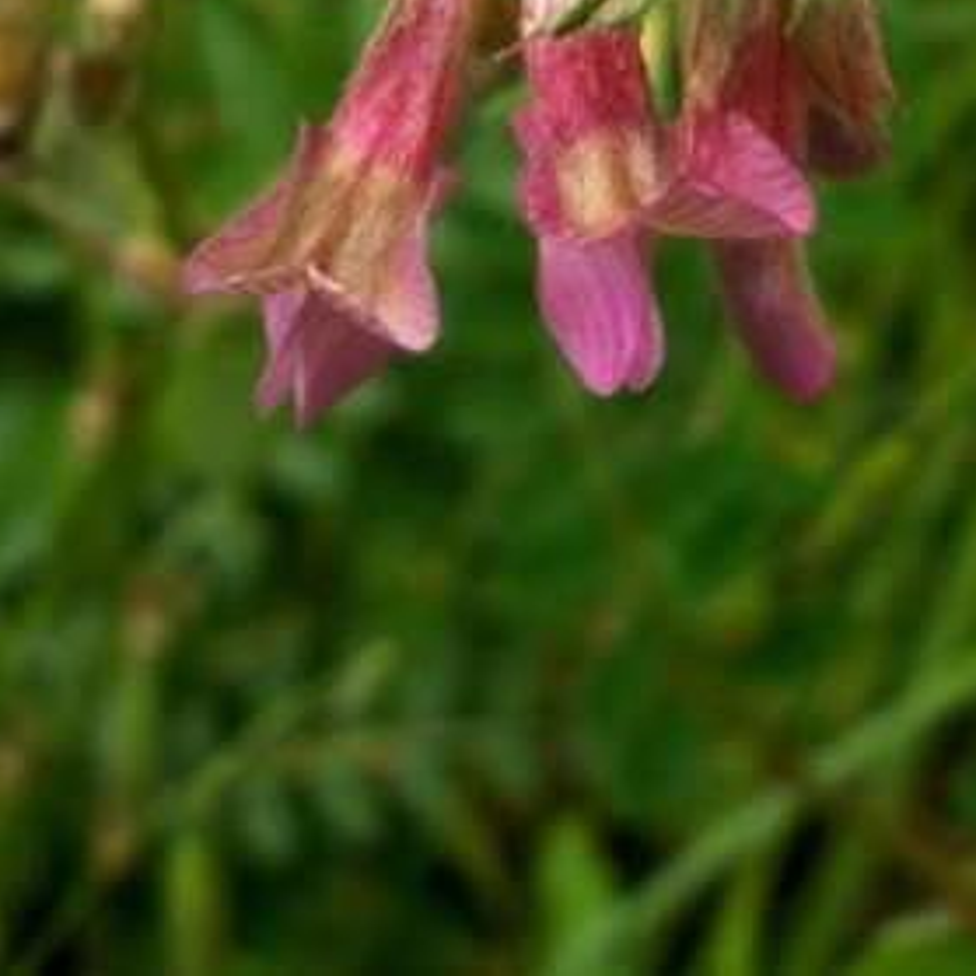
what is distance between the purple-pink bloom at <585, 117> and the spot at <467, 334>
Use mm.
My estimate is 91 millimeters.
Where along the depth axis is the flower cluster at <571, 145>, counting from the camera (mm)?
About 183 millimeters from the camera.
Between the spot at <771, 620> and the flower cluster at <571, 145>, how far is it (mm)?
roughly 93 millimeters
Can you measure the spot at <813, 571> to the spot at <578, 215> (mm)?
That's roughly 104 millimeters.
i need the depth for the purple-pink bloom at <585, 117>
Use mm.
The depth is 184 millimeters.
Work out whether the spot at <578, 215> or the spot at <771, 620> is the more distant one.
The spot at <771, 620> is more distant.
camera to the spot at <813, 571> distance pls
Use mm.
Close to 282 millimeters.
How far away does the spot at <467, 334> sit from the point where this was shot (mm)?
It's roughly 274 millimeters from the lens.
